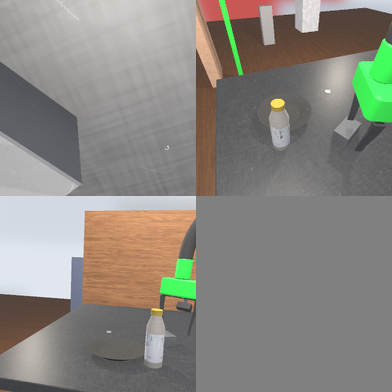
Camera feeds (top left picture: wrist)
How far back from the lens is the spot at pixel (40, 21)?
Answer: 11.3 centimetres
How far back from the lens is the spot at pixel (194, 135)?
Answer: 14.7 centimetres
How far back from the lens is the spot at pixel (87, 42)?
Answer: 11.9 centimetres
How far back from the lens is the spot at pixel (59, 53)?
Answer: 12.0 centimetres
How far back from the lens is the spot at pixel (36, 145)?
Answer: 10.2 centimetres
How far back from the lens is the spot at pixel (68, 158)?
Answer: 11.0 centimetres
